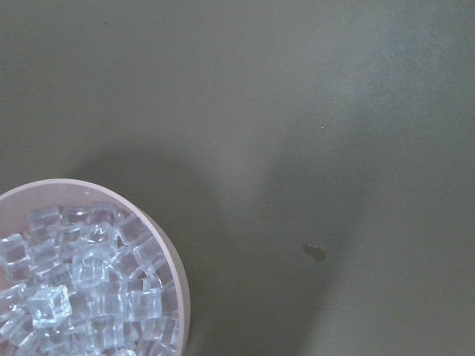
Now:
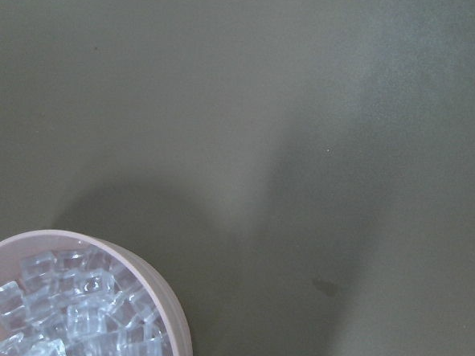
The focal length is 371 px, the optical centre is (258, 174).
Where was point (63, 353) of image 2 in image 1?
[65, 301]
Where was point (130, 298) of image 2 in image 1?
[133, 251]
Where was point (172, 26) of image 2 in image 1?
[181, 7]
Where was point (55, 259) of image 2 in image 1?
[60, 215]
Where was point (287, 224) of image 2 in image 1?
[281, 193]
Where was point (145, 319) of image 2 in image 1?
[147, 271]
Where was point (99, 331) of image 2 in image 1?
[103, 279]
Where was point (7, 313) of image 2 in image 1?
[10, 263]
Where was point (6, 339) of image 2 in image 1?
[7, 288]
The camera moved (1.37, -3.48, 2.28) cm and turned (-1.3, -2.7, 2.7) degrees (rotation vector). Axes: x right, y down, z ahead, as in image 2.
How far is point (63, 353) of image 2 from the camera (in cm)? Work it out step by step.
Same point in image 1: (65, 301)
Lens distortion: small
With the camera's turn undone = (65, 301) rotated by (1.3, 2.7, -2.7) degrees = (94, 297)
Shift in y = 297 - 353 = -56 px
Pixels from centre = 297 - 174 = 123 px
Depth = (focal length * move down - pixels from centre * move ahead) / shift = (371 * (-3.48) - 123 * 2.28) / (-56) = (-1291.08 - 280.44) / (-56) = -1571.52 / (-56) = 28.1 cm
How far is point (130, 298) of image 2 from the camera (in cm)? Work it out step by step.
Same point in image 1: (133, 251)
Lens distortion: small
With the camera's turn undone = (133, 251) rotated by (1.3, 2.7, -2.7) degrees = (156, 247)
Shift in y = 247 - 298 = -51 px
Pixels from centre = 247 - 174 = 73 px
Depth = (focal length * move down - pixels from centre * move ahead) / shift = (371 * (-3.48) - 73 * 2.28) / (-51) = (-1291.08 - 166.44) / (-51) = -1457.52 / (-51) = 28.6 cm
